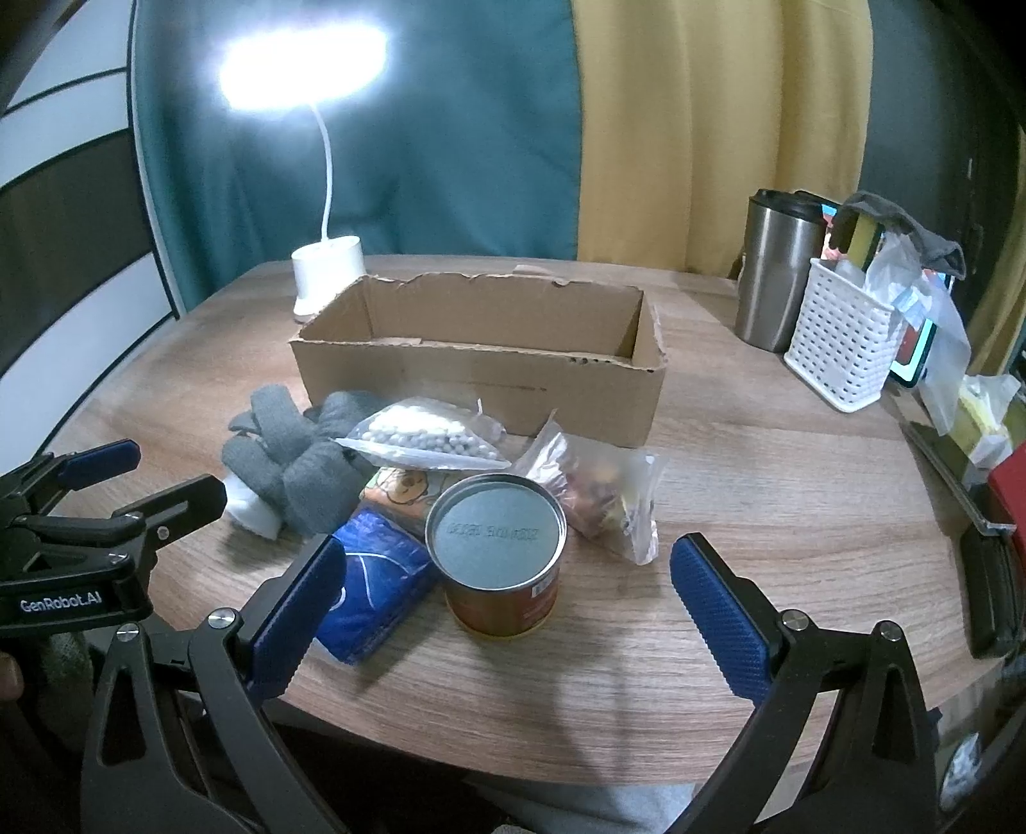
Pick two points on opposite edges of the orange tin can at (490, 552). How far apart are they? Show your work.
True size ≈ 4.9 cm
Edges: (424, 540), (559, 565)
Size in pixels = √((559 - 424)² + (565 - 540)²) = 137 px
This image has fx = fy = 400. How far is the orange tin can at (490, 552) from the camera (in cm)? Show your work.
Distance = focal length × true size / size in pixels = 400 × 4.9 / 137 = 14.3 cm
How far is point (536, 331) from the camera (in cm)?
33.6
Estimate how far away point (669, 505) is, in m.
0.22
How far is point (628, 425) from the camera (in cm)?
24.5
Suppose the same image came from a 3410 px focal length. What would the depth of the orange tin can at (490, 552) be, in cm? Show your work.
Distance = focal length × true size / size in pixels = 3410 × 4.9 / 137 = 122.0 cm
